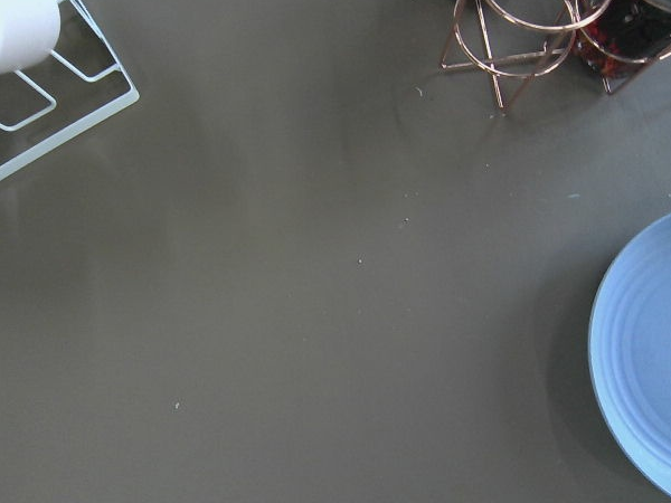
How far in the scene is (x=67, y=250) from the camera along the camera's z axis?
0.407 metres

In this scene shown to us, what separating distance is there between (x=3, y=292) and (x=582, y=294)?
0.445 m

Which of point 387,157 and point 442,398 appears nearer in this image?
point 442,398

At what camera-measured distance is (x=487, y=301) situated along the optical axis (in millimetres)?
397

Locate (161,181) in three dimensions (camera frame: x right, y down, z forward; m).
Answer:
(-0.138, -0.055, 0.414)

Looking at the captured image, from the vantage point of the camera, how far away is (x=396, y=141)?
41.8cm

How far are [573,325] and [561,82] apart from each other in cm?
19.7

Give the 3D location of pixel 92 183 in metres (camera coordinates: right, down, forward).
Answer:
(-0.193, -0.054, 0.415)

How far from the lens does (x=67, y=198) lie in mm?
413

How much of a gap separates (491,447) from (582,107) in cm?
27.7

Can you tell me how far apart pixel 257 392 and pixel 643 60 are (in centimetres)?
37.1

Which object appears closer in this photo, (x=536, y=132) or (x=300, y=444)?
(x=300, y=444)

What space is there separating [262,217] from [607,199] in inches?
10.71

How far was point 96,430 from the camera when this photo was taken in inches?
15.15

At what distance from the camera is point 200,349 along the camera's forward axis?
39.4 cm

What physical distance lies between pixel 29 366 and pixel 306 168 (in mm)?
259

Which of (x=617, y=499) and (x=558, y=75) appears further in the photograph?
(x=558, y=75)

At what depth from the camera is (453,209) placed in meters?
0.408

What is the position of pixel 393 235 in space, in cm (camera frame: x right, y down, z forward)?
(4.5, -1.3, 40.6)

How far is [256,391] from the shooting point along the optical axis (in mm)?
388

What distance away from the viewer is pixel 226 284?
0.401 meters
